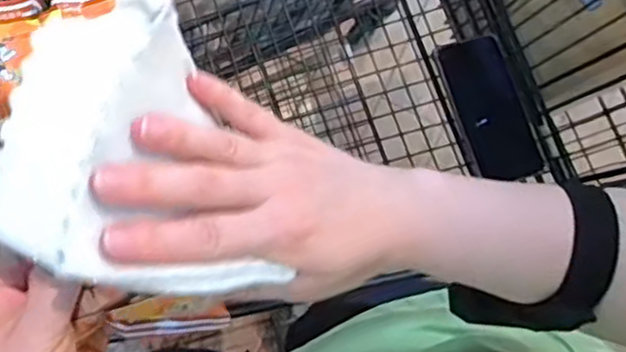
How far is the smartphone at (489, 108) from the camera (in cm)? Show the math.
Edge pixels: (465, 40), (515, 180)
Physical size across the view ≈ 17.2 cm
Size in pixels = √((515 - 465)² + (180 - 40)²) = 149 px
Focal length ≈ 680 px
Depth = focal length × physical size / size in pixels = 680 × 17.2 / 149 = 78.5 cm
